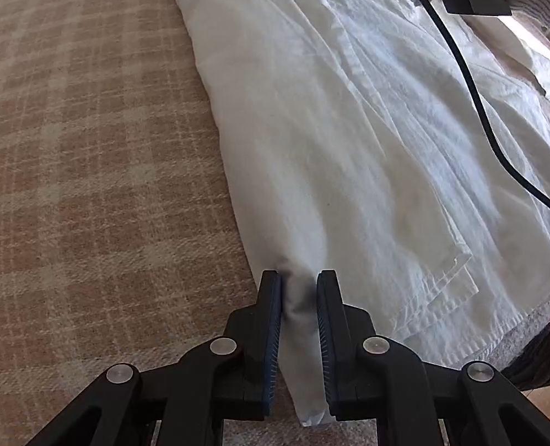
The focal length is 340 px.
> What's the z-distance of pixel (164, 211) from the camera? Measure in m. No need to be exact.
0.14 m.
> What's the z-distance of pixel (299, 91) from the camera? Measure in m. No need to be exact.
0.17 m.
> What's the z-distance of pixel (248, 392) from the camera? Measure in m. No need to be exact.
0.07 m.
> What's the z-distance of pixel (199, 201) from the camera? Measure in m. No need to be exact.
0.14 m.
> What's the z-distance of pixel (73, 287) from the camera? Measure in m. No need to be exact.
0.11 m.
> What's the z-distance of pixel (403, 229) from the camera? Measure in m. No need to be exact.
0.14 m.
